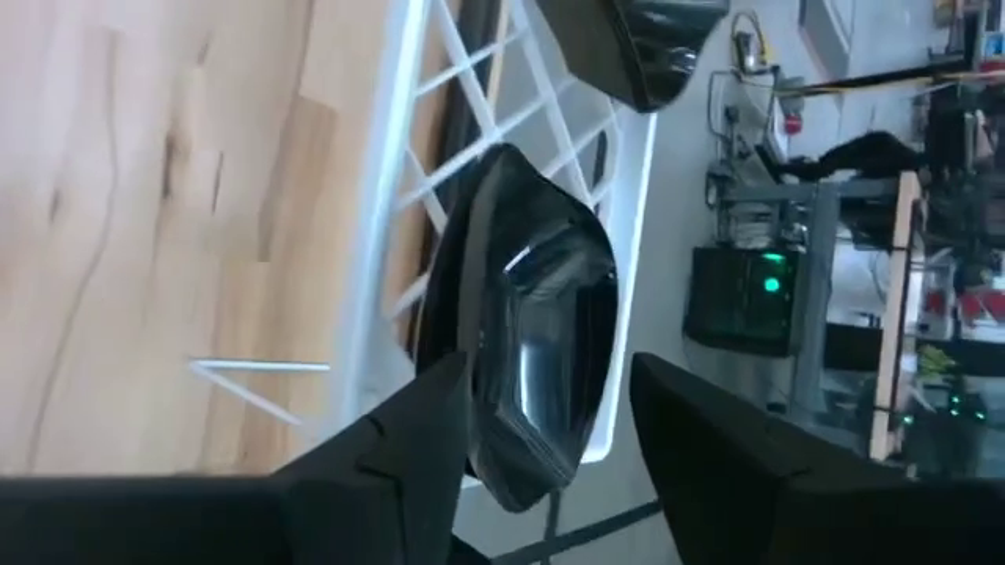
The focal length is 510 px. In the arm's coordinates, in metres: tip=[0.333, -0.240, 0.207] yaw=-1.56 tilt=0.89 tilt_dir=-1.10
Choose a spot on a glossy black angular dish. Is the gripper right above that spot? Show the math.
Glossy black angular dish: pixel (630, 40)
Spot straight below the gripper: (211, 317)
Offset right in the image ≈ 0.058 m
Offset up in the image ≈ 0.095 m
Image right, in the arm's axes = (cos(yaw), sin(yaw)) = (cos(-1.56), sin(-1.56)) = (0.011, -1.000)
Image up, in the arm's axes = (-sin(yaw), cos(yaw)) = (1.000, 0.011)
Move = offset right · image right + offset up · image up = 0.058 · (0.011, -1.000) + 0.095 · (1.000, 0.011) = (0.096, -0.057) m
Target = tip + move = (0.333, -0.240) + (0.096, -0.057) = (0.429, -0.297) m
Length of the move = √(0.096² + (-0.057)²) = 0.112 m
Lined up (within 0.02 m)? 0.112 ≥ 0.02, so no
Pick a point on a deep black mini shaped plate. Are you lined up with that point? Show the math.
Deep black mini shaped plate: pixel (522, 295)
Spot straight below the gripper: (211, 317)
Offset right in the image ≈ 0.021 m
Offset up in the image ≈ 0.015 m
Image right, in the arm's axes = (cos(yaw), sin(yaw)) = (cos(-1.56), sin(-1.56)) = (0.011, -1.000)
Image up, in the arm's axes = (-sin(yaw), cos(yaw)) = (1.000, 0.011)
Move = offset right · image right + offset up · image up = 0.021 · (0.011, -1.000) + 0.015 · (1.000, 0.011) = (0.015, -0.021) m
Target = tip + move = (0.333, -0.240) + (0.015, -0.021) = (0.348, -0.261) m
Length of the move = √(0.015² + (-0.021)²) = 0.026 m
Lined up (within 0.02 m)? 0.026 ≥ 0.02, so no
